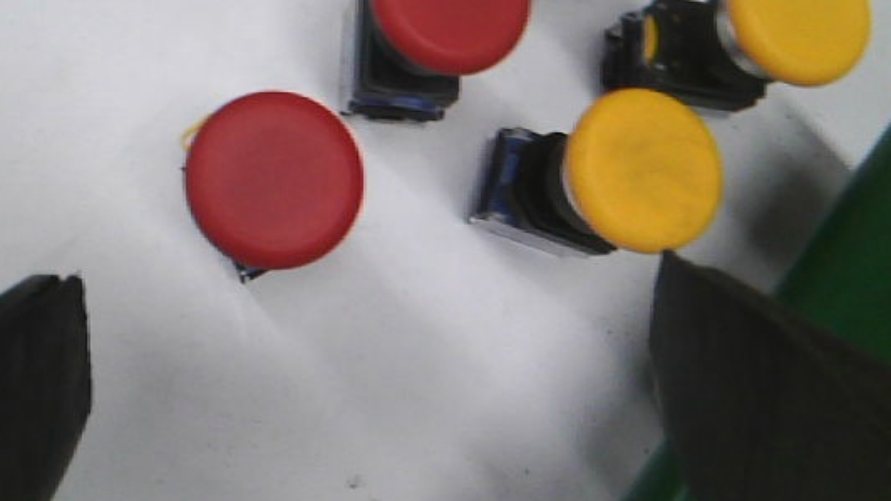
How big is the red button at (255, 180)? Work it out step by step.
True size ~ 3.7 cm
Edge pixels: (185, 180), (362, 180)
Size in pixels = 362 - 185 = 177 px
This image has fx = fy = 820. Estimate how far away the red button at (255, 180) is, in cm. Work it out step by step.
Depth = focal length * true size / size in pixels = 820 * 3.7 / 177 = 17.1 cm
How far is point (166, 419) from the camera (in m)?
0.230
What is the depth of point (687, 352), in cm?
10.5
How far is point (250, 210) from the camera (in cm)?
17.1
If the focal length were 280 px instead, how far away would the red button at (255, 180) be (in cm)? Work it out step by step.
Depth = focal length * true size / size in pixels = 280 * 3.7 / 177 = 5.9 cm
